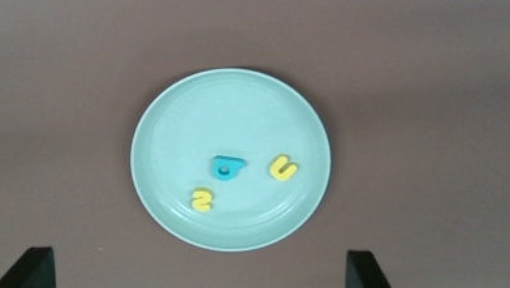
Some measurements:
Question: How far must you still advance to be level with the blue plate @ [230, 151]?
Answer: 34.9 cm

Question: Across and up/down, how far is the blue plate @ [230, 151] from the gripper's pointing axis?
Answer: 0.6 cm right, 5.6 cm down

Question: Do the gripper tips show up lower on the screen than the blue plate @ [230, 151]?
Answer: yes

